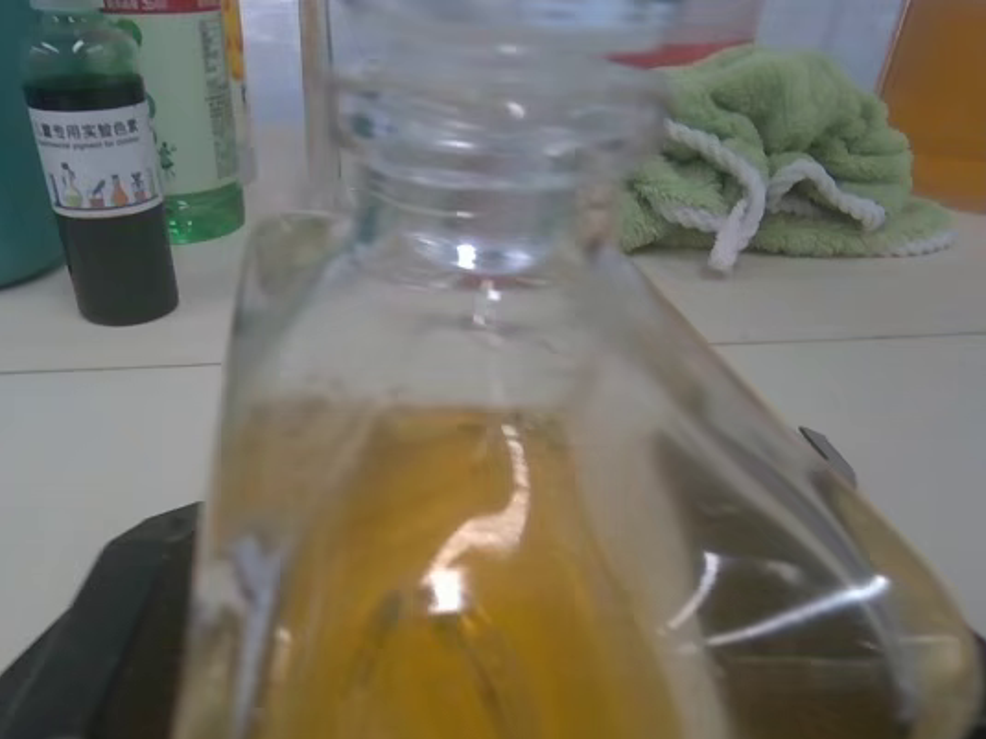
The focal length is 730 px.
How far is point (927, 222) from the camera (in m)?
0.329
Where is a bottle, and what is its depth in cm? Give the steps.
Location: (85, 87)
Endpoints: (44, 170), (154, 148)
Size in pixels = √((154 - 44)² + (170 - 148)²) = 112 px
Actual size ≈ 3.6 cm
Distance from the camera = focal length · actual size / size in pixels = 730 · 3.6 / 112 = 23.5 cm
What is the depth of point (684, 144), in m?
0.307
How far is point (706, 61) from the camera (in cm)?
32.8
